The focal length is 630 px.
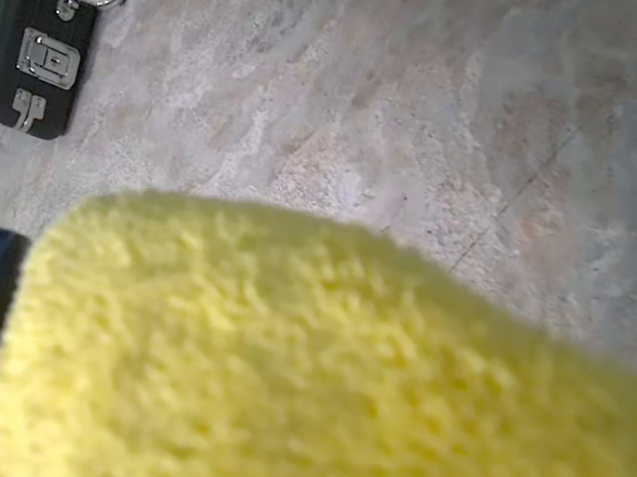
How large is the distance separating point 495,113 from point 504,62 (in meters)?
0.02

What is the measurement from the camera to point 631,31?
22.7cm

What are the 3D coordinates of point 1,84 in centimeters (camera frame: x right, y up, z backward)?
(-22.7, 10.2, -43.4)

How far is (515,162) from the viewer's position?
24.2 cm

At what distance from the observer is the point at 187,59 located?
391 millimetres

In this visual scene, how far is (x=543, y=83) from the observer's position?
0.795 feet

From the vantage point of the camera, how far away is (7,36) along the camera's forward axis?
43.3 centimetres

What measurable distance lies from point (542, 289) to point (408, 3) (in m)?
0.13

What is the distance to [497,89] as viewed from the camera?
0.831ft

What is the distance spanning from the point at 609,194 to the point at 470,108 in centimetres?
6.3

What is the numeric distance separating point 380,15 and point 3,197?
0.40 m

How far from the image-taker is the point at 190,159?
14.49 inches

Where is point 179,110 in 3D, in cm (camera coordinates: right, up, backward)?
(-8.6, 7.2, -38.5)

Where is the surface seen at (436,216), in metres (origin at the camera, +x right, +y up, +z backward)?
(0.045, 0.007, -0.256)

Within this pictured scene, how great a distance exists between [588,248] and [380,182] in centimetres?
8.9

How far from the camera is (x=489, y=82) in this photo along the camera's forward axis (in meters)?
0.26

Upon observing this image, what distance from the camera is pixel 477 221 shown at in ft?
0.80
